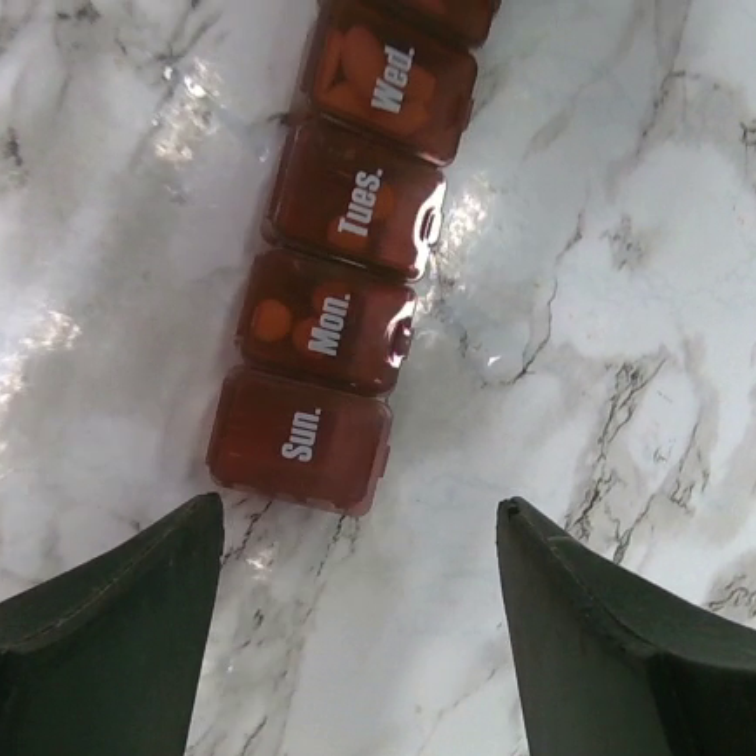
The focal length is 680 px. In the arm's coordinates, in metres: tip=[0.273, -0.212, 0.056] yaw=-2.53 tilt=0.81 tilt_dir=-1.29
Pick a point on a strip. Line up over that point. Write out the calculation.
Strip: pixel (331, 330)
Spot straight below the gripper: (343, 499)
Error right in the picture: about -0.002 m
Error up in the picture: about 0.039 m
Picture right, in the arm's axes = (cos(yaw), sin(yaw)) = (cos(-2.53), sin(-2.53)) = (-0.819, -0.574)
Picture up, in the arm's axes = (-sin(yaw), cos(yaw)) = (0.574, -0.819)
Move = error right * picture right + error up * picture up = -0.002 * (-0.819, -0.574) + 0.039 * (0.574, -0.819) = (0.024, -0.031) m
Goal = tip + move = (0.273, -0.212) + (0.024, -0.031) = (0.297, -0.243) m
Distance to move = sqrt(0.024^2 + (-0.031)^2) = 0.039 m
Lined up to begin with (within 0.02 m)? 0.039 >= 0.02, so no
